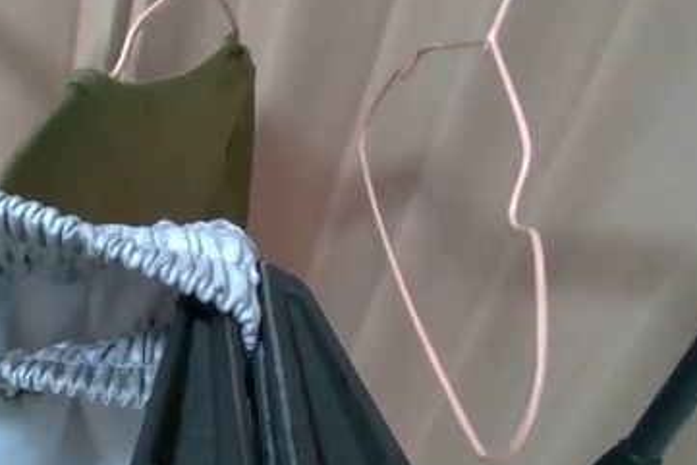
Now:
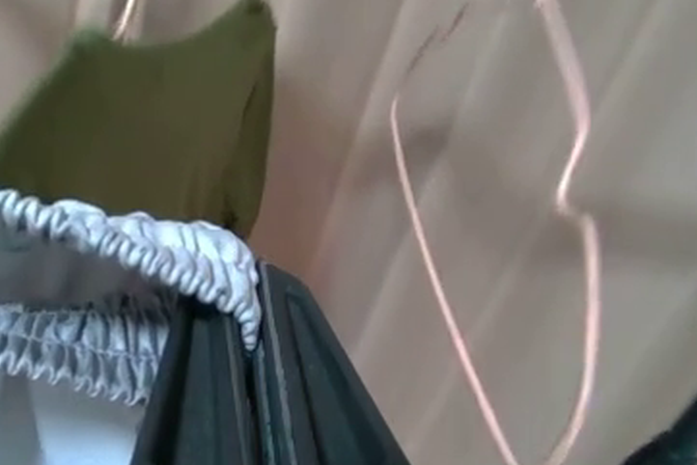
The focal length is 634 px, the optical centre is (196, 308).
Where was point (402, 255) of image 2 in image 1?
[382, 290]
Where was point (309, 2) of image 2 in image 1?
[289, 55]
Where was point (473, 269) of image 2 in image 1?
[449, 298]
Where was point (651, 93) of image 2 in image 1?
[601, 133]
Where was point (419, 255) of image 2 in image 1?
[398, 286]
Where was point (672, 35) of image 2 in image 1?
[615, 82]
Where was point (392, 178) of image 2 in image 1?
[370, 214]
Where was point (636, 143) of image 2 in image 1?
[590, 179]
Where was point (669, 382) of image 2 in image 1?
[638, 403]
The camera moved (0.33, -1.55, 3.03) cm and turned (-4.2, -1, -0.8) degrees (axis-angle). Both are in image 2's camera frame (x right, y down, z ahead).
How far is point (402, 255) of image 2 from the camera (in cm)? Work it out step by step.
Match in image 1: (382, 290)
Lens distortion: small
Without the rotation = (382, 290) rotated by (4.2, 1, 0.8) degrees = (396, 246)
Parallax in y = 246 − 255 = -9 px, too small to triangulate
Estimated depth ≈ 62.7 cm
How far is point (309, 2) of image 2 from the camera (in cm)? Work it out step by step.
Match in image 1: (289, 55)
Lens distortion: small
Without the rotation = (289, 55) rotated by (4.2, 1, 0.8) degrees = (308, 0)
Parallax in y = 0 − 2 = -2 px, too small to triangulate
Estimated depth ≈ 53.9 cm
